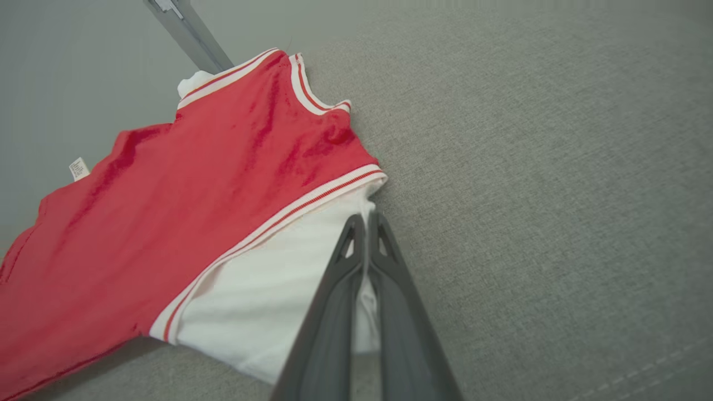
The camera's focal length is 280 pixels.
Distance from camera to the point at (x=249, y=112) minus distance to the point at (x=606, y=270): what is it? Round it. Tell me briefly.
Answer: Roughly 16 cm.
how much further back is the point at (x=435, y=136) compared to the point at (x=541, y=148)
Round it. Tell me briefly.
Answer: 3 cm.
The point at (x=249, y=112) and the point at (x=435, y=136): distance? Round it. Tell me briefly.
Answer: About 19 cm apart.
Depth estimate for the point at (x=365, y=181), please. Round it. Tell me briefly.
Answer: About 17 cm.
